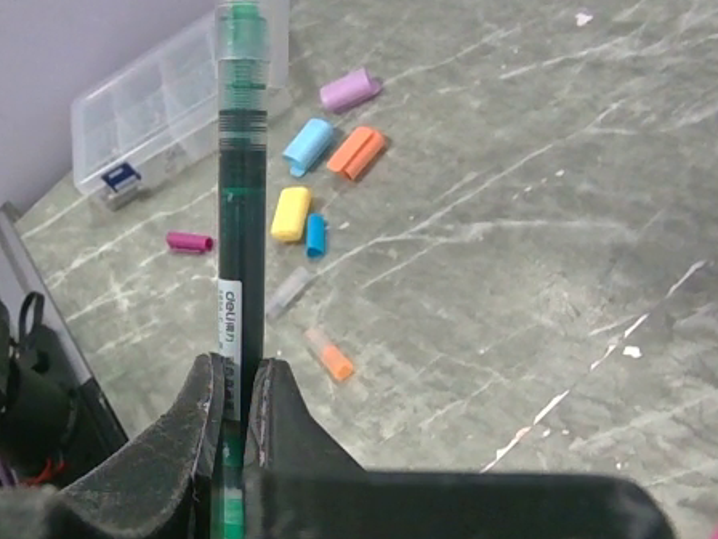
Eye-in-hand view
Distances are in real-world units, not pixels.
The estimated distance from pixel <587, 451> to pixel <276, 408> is 282 mm.
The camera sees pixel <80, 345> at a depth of 530 mm.
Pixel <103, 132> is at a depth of 604 mm.
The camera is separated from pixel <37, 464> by 448 mm.
